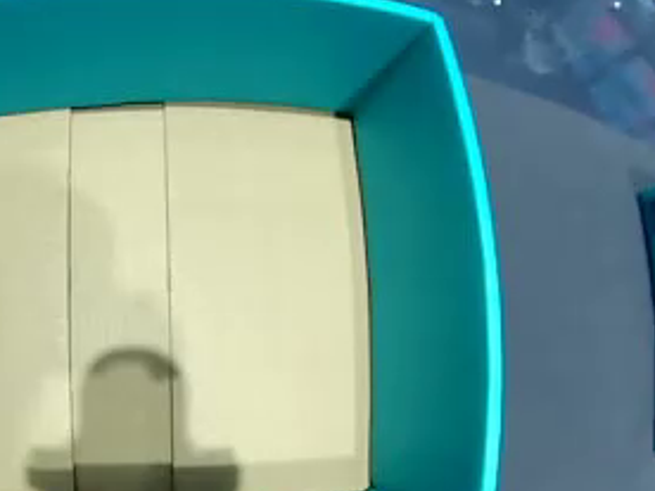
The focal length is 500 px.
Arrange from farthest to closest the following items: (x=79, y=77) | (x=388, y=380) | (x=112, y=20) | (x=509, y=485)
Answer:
(x=509, y=485) > (x=388, y=380) > (x=79, y=77) > (x=112, y=20)

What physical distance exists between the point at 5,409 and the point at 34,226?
126mm

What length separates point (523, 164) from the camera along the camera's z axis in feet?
1.538

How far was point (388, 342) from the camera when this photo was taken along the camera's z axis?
0.340 m

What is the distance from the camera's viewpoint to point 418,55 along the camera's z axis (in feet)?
0.974

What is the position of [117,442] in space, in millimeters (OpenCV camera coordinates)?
(-132, 125, 283)

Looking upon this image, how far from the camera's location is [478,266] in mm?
253

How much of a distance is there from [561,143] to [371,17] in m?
0.321

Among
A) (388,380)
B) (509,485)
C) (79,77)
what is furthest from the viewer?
(509,485)

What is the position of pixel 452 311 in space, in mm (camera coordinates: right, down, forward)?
(70, 33, 273)

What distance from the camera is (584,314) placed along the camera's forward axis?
463mm

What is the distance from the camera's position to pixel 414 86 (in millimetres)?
306

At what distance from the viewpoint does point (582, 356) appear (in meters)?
0.451

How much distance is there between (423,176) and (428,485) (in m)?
0.180

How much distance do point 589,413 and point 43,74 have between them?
0.545 metres

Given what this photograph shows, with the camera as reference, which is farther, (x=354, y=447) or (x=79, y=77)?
(x=354, y=447)

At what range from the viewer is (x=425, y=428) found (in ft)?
0.931

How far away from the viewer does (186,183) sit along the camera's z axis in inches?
13.34

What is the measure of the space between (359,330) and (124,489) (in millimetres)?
198

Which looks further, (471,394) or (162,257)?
(162,257)

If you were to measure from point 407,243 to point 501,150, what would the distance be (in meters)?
0.206

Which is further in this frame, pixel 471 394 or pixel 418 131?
pixel 418 131

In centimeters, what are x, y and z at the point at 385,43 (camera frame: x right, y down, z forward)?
(4.4, -12.7, 30.1)
